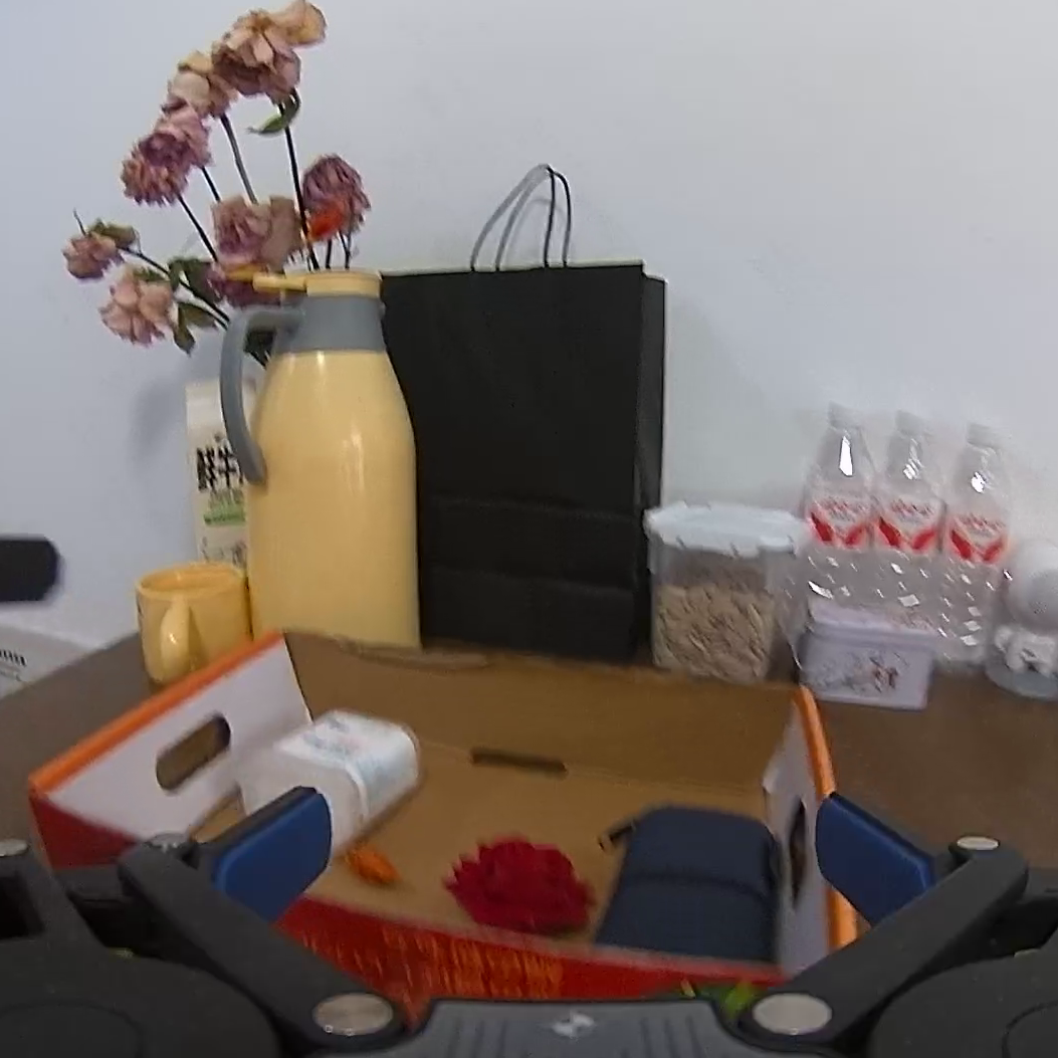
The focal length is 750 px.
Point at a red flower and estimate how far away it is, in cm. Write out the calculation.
Location: (518, 884)
Opposite edges: (449, 871), (595, 901)
Span in the image = √((595 - 449)² + (901 - 871)²) = 149 px
True span ≈ 6.4 cm
Depth = focal length × true span / span in the image = 750 × 6.4 / 149 = 32.2 cm
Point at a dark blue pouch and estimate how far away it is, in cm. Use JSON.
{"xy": [691, 884], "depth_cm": 29.8}
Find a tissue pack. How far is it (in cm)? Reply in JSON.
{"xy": [348, 764], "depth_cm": 35.7}
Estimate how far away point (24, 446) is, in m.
0.94
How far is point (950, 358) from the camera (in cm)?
58.6
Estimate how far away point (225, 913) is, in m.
0.07
